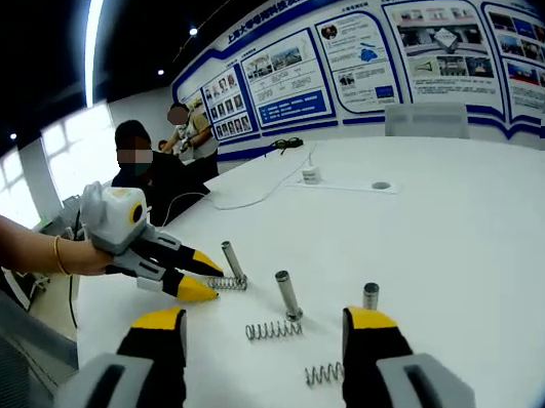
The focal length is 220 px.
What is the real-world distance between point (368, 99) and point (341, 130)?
489 millimetres

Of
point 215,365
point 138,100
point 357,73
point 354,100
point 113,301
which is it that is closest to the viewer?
point 215,365

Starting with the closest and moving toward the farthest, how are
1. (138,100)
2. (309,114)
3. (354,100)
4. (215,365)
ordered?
(215,365) → (354,100) → (309,114) → (138,100)

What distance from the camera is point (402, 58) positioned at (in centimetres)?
132.9

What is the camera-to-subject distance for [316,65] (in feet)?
6.340

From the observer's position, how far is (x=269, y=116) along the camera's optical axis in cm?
272.9

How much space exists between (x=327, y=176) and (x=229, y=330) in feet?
1.469

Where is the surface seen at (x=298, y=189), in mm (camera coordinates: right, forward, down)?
(62, 515, -36)

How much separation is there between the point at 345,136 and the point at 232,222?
6.894 feet

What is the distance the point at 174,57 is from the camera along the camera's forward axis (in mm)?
3293

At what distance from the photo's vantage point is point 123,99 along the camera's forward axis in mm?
3410

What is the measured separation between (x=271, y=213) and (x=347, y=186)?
0.590ft

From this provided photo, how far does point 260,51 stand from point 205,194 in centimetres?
247.2

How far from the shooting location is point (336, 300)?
195 millimetres

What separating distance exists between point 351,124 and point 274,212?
2015 mm

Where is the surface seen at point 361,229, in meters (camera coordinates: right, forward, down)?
(0.132, 0.298, 0.036)

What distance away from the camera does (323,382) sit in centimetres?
11.9

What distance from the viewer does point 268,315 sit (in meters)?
0.201

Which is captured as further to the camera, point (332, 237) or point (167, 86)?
point (167, 86)

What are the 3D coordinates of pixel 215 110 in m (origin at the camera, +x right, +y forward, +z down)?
(-0.978, 3.385, -1.627)

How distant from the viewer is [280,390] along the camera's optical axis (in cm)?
12.1

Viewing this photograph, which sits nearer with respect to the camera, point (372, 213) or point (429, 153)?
point (372, 213)

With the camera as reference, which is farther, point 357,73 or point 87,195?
point 357,73
